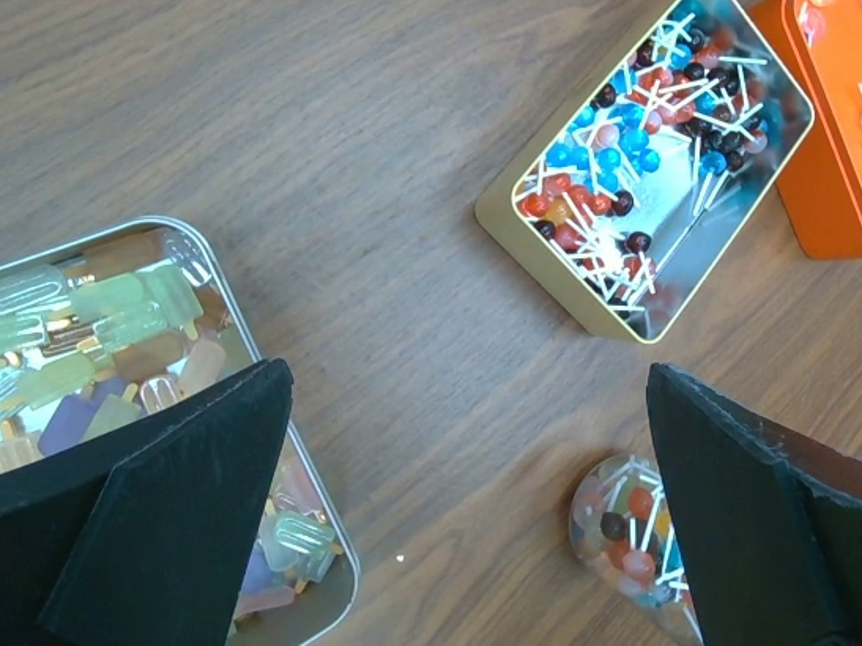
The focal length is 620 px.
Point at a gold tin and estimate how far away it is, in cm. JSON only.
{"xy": [508, 213], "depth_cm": 30.5}
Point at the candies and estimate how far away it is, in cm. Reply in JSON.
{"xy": [54, 378], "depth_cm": 25.9}
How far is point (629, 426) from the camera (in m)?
0.376
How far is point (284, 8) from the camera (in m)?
0.304
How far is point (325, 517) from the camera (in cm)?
29.3
